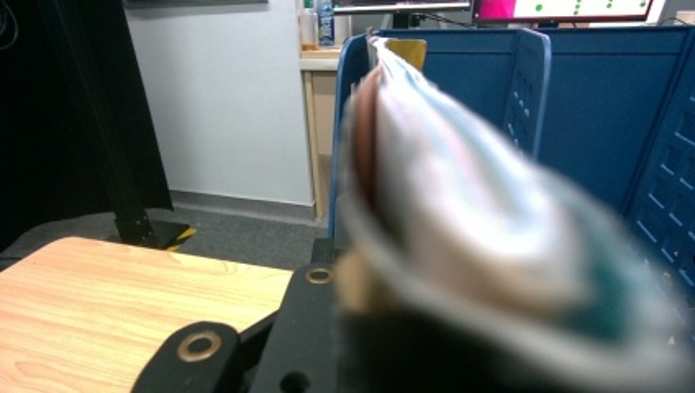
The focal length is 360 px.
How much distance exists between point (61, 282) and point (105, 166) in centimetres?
111.2

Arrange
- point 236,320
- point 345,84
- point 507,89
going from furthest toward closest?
1. point 236,320
2. point 507,89
3. point 345,84

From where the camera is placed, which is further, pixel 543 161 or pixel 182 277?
pixel 182 277

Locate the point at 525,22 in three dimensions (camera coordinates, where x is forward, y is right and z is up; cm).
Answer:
(142.6, 72.3, 70.4)

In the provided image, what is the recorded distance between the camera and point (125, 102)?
131.6cm

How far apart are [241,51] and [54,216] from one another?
1020 millimetres

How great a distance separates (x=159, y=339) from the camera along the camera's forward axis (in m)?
0.35

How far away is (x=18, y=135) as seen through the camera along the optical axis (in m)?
1.25

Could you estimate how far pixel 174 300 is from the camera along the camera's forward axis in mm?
400

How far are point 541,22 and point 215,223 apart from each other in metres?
1.64

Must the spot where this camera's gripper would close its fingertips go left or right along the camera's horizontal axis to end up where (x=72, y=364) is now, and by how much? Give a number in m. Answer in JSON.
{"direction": "left", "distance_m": 0.265}

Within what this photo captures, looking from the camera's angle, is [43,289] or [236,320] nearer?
[236,320]

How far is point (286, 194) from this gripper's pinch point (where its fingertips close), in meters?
1.56

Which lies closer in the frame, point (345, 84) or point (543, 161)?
point (345, 84)

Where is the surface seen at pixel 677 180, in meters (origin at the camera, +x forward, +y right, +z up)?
(0.181, 0.170, 0.008)

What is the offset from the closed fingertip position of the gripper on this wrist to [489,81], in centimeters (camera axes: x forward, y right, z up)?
(10.4, 7.8, 7.7)

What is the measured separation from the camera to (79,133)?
135.1 centimetres

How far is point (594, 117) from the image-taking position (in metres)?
0.21

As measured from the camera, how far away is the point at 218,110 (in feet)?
4.99

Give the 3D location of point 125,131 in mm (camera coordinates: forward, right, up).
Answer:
(1367, -853, 250)

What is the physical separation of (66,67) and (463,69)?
145.9 centimetres

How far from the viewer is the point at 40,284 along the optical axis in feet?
1.42

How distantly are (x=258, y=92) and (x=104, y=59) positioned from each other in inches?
21.13

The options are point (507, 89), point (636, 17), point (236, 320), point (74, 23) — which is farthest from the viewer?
point (636, 17)

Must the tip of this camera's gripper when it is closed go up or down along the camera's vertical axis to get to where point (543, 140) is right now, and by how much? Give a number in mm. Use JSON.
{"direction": "up", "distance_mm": 42}

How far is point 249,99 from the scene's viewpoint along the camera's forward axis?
146.2 cm

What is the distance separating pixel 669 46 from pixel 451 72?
0.11m
